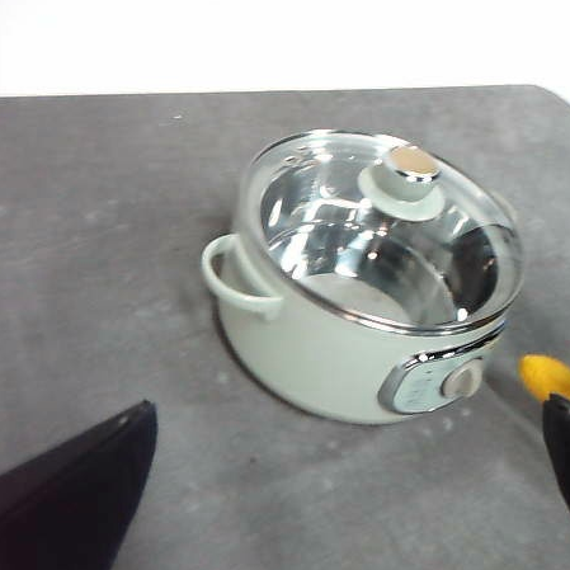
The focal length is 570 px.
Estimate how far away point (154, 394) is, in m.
0.46
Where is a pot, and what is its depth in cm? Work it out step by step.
Position in the image: (305, 351)
Edges: (235, 212), (491, 349)
Span in pixels = sqrt((491 - 235)^2 + (349 - 212)^2) = 290 px
Physical span ≈ 21.7 cm
Distance = focal length * physical span / span in pixels = 570 * 21.7 / 290 = 42.7 cm
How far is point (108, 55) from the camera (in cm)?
69.8
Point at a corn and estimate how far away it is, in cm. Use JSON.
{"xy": [554, 377], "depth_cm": 49.7}
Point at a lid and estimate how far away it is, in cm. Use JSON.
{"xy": [381, 238], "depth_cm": 55.9}
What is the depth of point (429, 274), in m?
0.56
